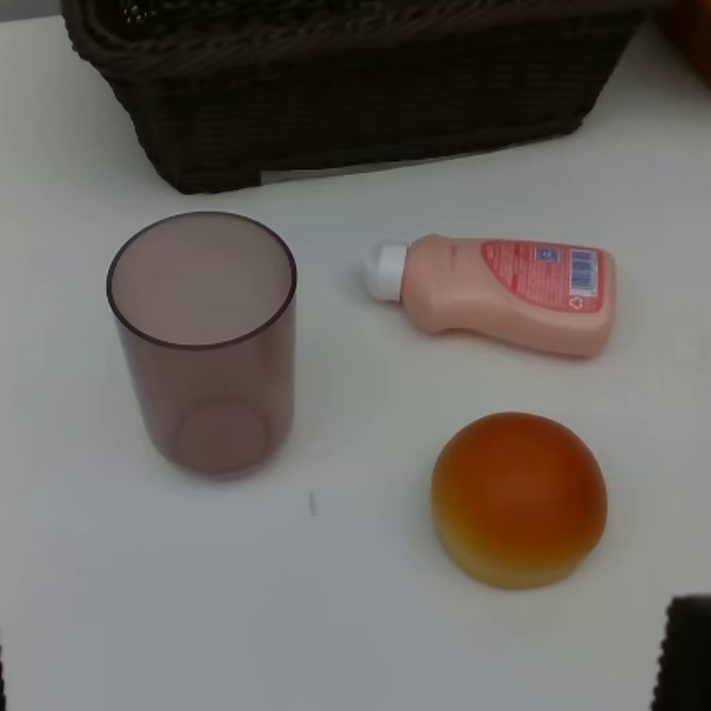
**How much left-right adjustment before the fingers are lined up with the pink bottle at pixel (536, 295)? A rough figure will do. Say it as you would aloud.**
right: ten centimetres

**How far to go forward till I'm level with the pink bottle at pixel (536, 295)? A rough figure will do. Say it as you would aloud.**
thirty-three centimetres

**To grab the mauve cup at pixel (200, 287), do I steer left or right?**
left

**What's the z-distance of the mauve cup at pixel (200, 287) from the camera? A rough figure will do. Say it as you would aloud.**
thirty-nine centimetres

